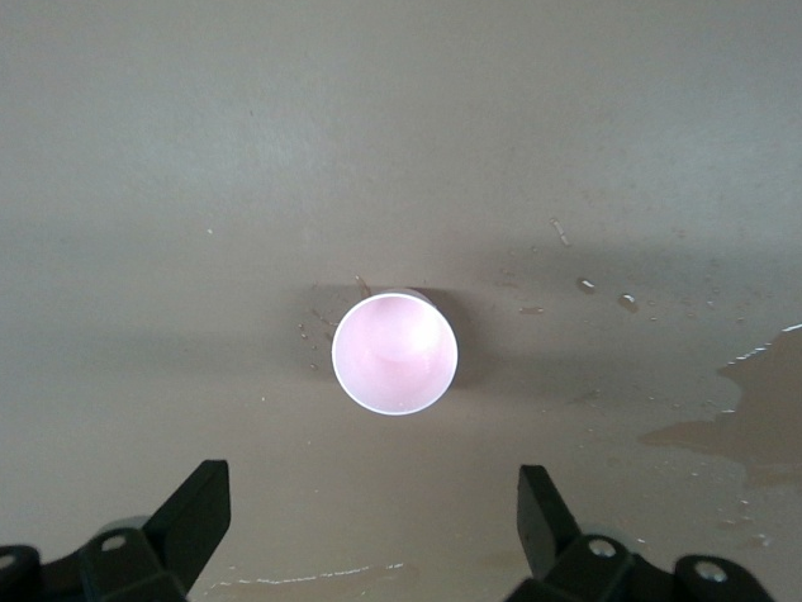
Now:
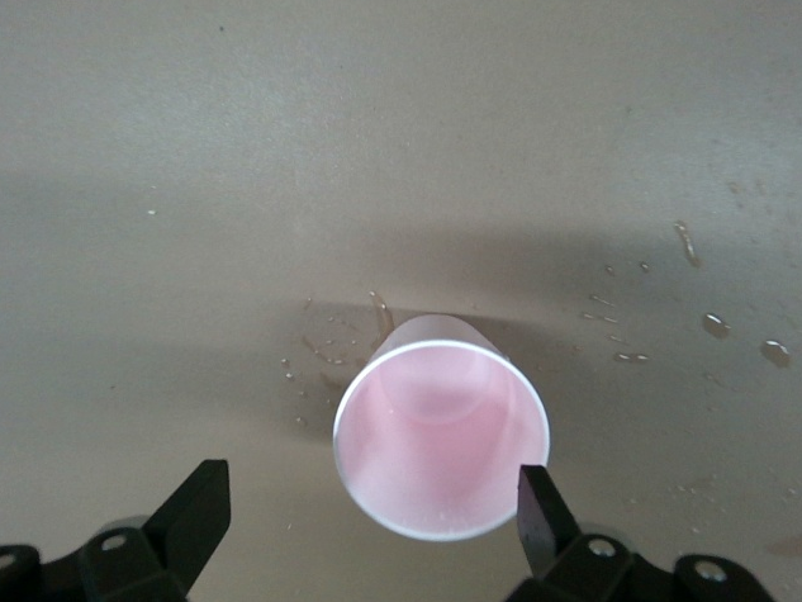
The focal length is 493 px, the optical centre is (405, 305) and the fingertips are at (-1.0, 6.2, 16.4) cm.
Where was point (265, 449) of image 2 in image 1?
[289, 388]
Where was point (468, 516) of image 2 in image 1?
[416, 402]
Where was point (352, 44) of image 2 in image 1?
[334, 119]
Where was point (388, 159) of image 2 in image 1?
[361, 188]
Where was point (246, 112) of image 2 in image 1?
[268, 164]
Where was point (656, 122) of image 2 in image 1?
[532, 155]
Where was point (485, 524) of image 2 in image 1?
[425, 405]
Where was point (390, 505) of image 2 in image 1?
[370, 398]
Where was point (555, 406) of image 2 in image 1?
[482, 346]
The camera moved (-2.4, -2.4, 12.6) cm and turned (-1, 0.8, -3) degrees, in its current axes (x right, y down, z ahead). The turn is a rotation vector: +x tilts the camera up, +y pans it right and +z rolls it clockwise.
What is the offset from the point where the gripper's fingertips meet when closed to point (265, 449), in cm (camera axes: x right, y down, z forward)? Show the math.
Match in image 1: (289, 388)
Lens distortion: small
With the camera's turn undone = (289, 388) rotated by (1, -0.8, 3) degrees = (278, 373)
Parallax in y = 373 - 449 = -76 px
Pixels from centre = 373 - 305 = 68 px
Depth = (focal length * move down - pixels from centre * move ahead) / parallax = (493 * (-2.4) - 68 * 12.6) / (-76) = (-1183.2 - 856.8) / (-76) = -2040 / (-76) = 26.8 cm
Right of the camera = (x - centre x) * depth / focal length = (265 - 405) * 26.8 / 493 = -7.6 cm
Down from the camera = (y - centre y) * depth / focal length = (449 - 305) * 26.8 / 493 = 7.8 cm
From the fingertips = (right, down, depth) - fingertips = (-7.6, 7.8, 26.8) - (-1.0, 6.2, 16.4) = (-6.6, 1.6, 10.4) cm
Between the fingers? no
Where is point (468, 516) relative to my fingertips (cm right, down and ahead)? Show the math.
Match in image 1: (416, 402)
Lens distortion: small
With the camera's turn undone = (416, 402) rotated by (1, -0.8, 3) degrees = (404, 393)
Parallax in y = 393 - 516 = -123 px
Pixels from centre = 393 - 305 = 88 px
Depth = (focal length * move down - pixels from centre * move ahead) / parallax = (493 * (-2.4) - 88 * 12.6) / (-123) = (-1183.2 - 1108.8) / (-123) = -2292 / (-123) = 18.6 cm
Right of the camera = (x - centre x) * depth / focal length = (468 - 405) * 18.6 / 493 = 2.4 cm
Down from the camera = (y - centre y) * depth / focal length = (516 - 305) * 18.6 / 493 = 8.0 cm
From the fingertips = (right, down, depth) - fingertips = (2.4, 8.0, 18.6) - (-1.0, 6.2, 16.4) = (3.4, 1.8, 2.2) cm
Between the fingers? no
